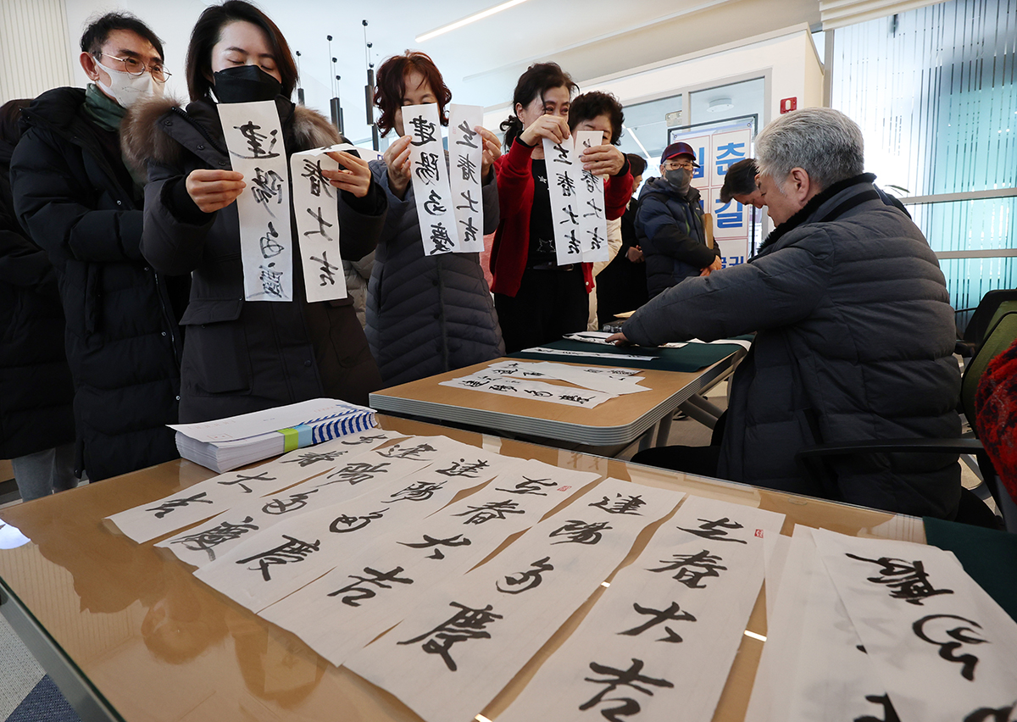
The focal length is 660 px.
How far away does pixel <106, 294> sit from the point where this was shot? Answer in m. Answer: Approximately 1.53 m
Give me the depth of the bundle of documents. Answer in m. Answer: Approximately 1.05 m
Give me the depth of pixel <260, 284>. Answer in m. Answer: Approximately 1.14 m
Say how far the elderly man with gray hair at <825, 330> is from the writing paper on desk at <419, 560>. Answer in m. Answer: Approximately 0.97 m
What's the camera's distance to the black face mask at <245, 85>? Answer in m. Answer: Approximately 1.22 m
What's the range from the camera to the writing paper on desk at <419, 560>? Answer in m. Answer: Approximately 0.73 m
